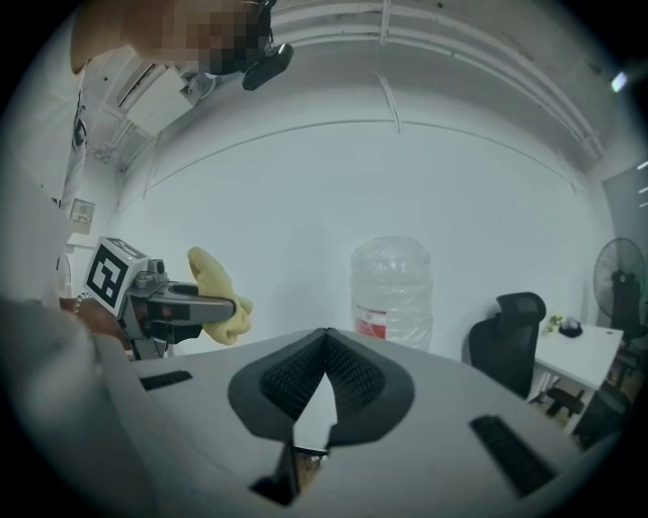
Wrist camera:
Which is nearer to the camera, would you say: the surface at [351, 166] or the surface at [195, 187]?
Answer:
surface at [351, 166]
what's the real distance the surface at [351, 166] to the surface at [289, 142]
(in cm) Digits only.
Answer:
41.3
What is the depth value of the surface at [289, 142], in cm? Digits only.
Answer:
75.2
